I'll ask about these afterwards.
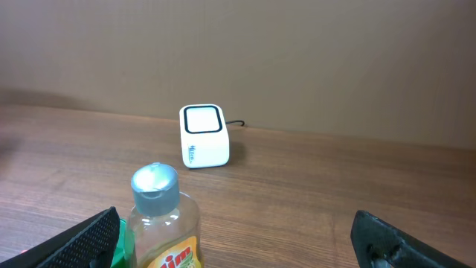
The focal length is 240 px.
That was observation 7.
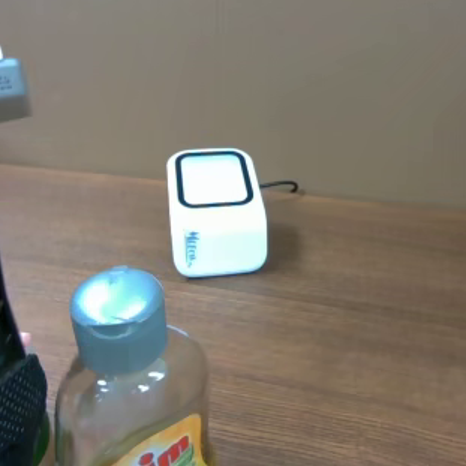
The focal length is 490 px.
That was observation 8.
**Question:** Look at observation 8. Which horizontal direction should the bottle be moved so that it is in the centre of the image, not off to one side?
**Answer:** Right

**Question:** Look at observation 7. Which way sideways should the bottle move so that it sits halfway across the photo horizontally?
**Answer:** Right

